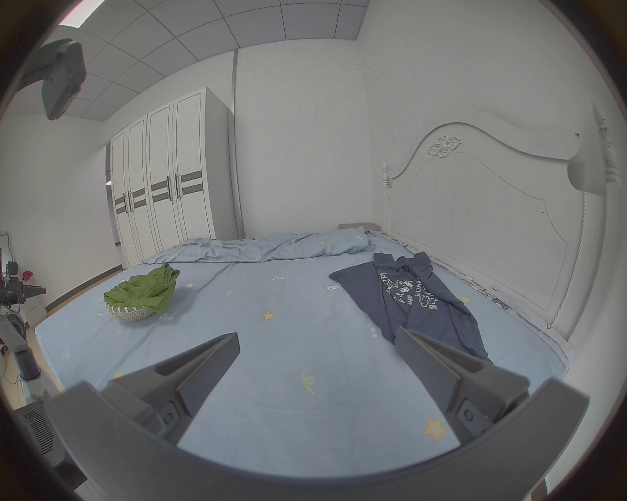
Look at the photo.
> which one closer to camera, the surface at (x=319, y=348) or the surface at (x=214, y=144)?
the surface at (x=319, y=348)
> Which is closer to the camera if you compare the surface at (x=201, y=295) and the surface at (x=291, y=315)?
the surface at (x=291, y=315)
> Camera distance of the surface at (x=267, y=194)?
1.826 m
